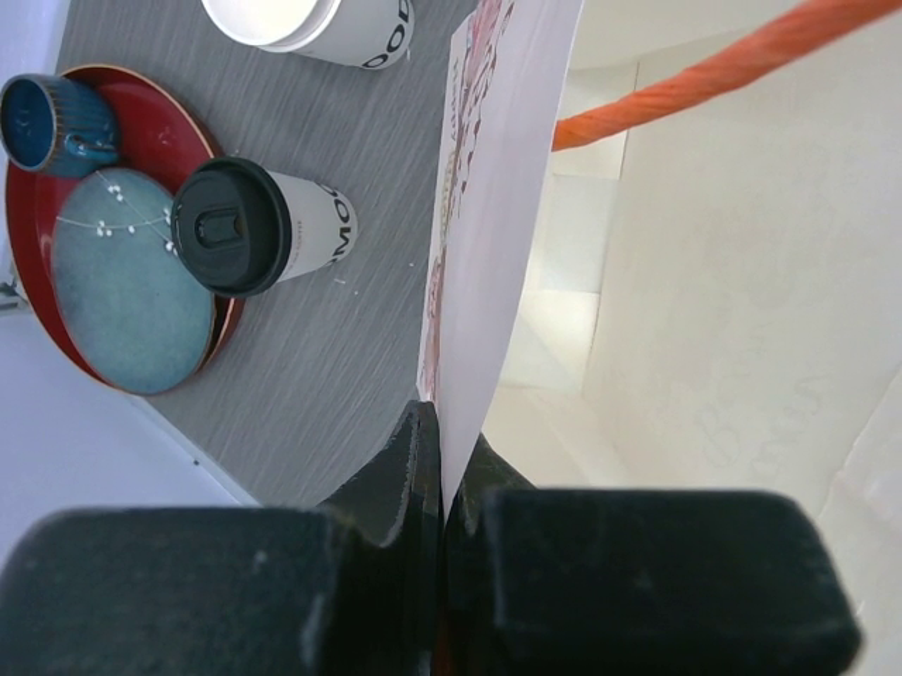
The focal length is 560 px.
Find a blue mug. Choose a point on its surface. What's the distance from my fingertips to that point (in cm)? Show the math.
Where the fingertips would meet: at (439, 409), depth ≈ 14.9 cm
Blue mug: at (50, 120), depth ≈ 48.1 cm
Ahead = object depth − fingertip depth = 48.1 − 14.9 = 33.2 cm
Right of the fingertips ≈ -35.1 cm
Down from the fingertips ≈ -21.3 cm
Distance = √(ahead² + right² + down²) = √(33.2² + (-35.1)² + (-21.3)²) = 52.8 cm
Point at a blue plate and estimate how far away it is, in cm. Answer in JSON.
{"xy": [128, 282], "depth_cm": 52.8}
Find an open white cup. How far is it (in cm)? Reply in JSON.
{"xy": [310, 21], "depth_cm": 28.9}
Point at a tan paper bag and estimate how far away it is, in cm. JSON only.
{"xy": [493, 211], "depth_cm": 9.9}
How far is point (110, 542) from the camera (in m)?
0.033
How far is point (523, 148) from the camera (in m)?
0.089
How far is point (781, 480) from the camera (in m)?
0.357
